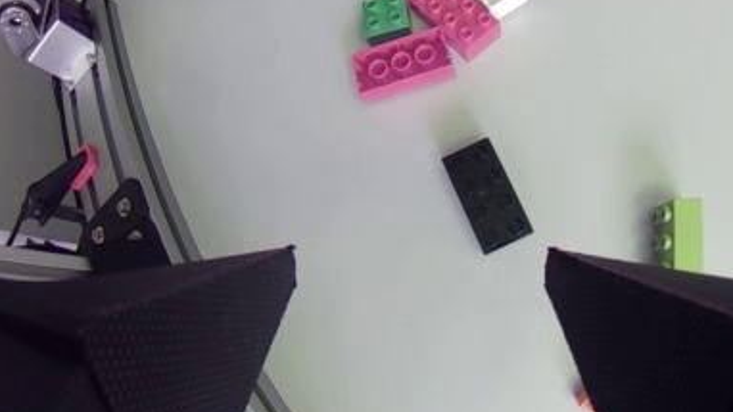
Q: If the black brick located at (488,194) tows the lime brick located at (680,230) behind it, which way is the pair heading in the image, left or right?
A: left
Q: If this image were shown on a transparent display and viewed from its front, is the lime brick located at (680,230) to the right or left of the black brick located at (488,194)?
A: right
